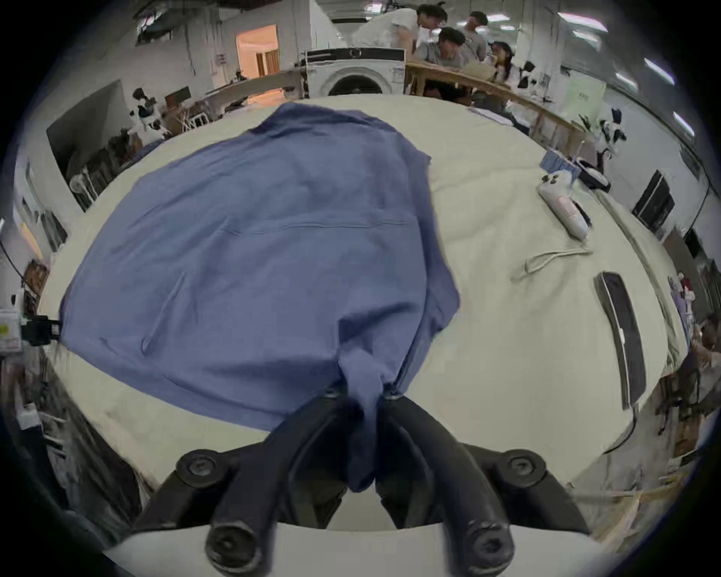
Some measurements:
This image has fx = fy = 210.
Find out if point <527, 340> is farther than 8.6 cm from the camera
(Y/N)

Y

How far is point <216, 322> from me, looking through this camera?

~11.9 cm

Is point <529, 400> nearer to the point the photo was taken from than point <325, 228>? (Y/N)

Y

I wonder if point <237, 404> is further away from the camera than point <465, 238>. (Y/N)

N

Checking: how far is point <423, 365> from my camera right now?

~11.5 cm

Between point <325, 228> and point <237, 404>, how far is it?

~14.5 cm

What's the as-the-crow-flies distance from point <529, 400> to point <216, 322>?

~21.2 cm

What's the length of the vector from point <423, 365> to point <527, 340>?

~8.3 cm

